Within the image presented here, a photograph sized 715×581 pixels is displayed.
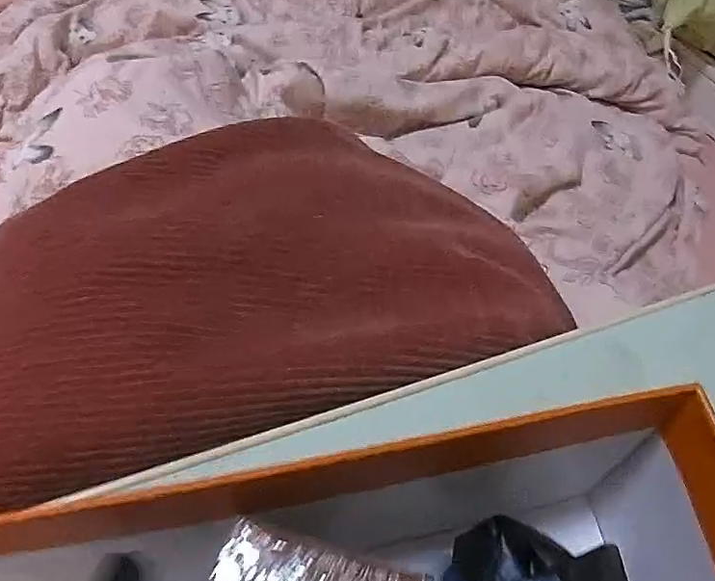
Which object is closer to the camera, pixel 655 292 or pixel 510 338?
pixel 510 338

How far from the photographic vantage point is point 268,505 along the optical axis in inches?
4.46

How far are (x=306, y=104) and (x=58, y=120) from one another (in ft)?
0.760

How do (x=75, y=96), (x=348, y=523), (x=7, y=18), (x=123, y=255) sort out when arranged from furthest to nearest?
(x=7, y=18), (x=75, y=96), (x=123, y=255), (x=348, y=523)

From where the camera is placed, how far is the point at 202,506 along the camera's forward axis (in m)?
0.107

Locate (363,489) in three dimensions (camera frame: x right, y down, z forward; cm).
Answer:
(0.2, 4.1, 11.9)

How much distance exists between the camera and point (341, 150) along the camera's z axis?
291mm

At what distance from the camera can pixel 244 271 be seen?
217 millimetres

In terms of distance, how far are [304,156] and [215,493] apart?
7.28 inches

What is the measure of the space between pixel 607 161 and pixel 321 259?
0.516 metres

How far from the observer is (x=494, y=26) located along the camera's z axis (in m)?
0.753

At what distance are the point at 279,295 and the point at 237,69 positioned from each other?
0.400 meters

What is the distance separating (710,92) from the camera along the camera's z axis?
0.753 m

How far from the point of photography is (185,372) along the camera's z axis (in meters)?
0.191

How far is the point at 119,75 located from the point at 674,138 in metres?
0.675

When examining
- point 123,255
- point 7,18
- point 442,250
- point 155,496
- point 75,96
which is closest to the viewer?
point 155,496

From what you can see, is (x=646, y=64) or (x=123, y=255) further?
(x=646, y=64)

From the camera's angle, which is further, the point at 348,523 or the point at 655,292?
the point at 655,292

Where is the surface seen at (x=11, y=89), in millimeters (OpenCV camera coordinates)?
(-405, -270, 610)

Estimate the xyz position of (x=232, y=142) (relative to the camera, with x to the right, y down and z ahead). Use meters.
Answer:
(-0.052, -0.066, 0.248)

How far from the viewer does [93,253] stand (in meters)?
0.206

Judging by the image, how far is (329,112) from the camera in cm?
57.6

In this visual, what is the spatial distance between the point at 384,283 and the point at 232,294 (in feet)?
0.204
